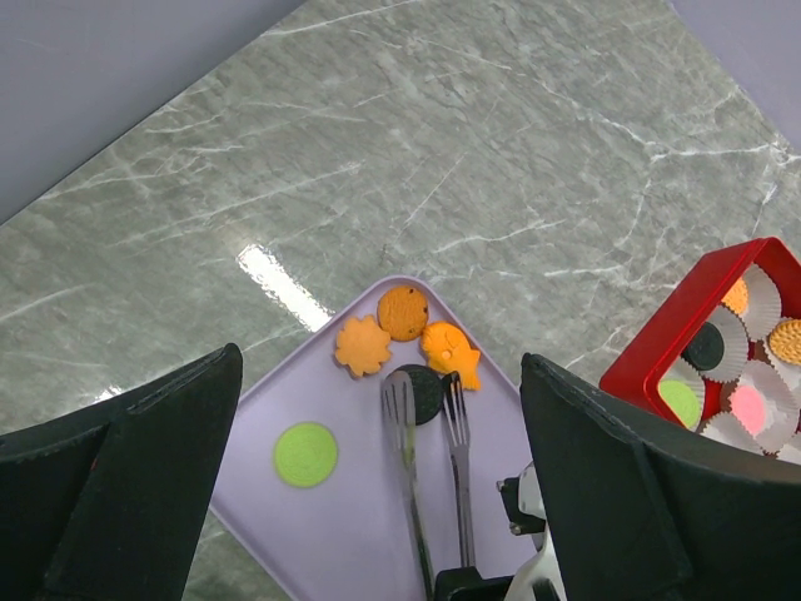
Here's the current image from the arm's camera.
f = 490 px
**Question:** If a robot wrongly reported which side of the black disc near column 429, row 390 the green disc near column 307, row 453 is on, what did it report, left or right?
**Answer:** Right.

**Question:** Compared with the green disc near column 307, row 453, does the orange flower cookie have more room between it and the photo's bottom edge?
**Answer:** Yes.

**Question:** If the wrist camera were aimed at the green disc near column 307, row 453, which way should it pan to aim at the orange fish, left or right?
**Answer:** Right.

